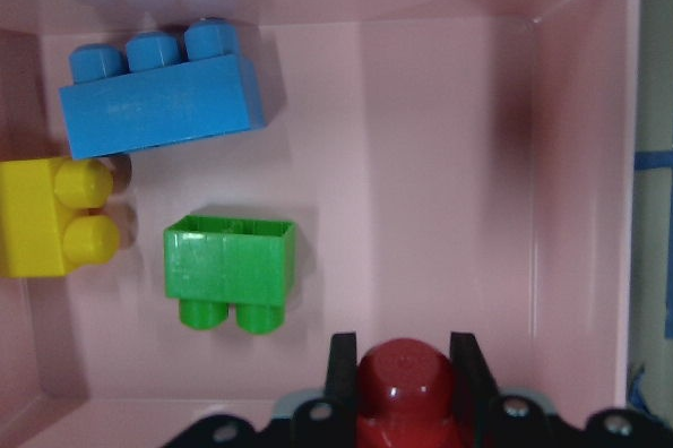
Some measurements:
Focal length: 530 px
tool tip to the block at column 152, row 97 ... 19 cm
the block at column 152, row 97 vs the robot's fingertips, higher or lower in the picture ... higher
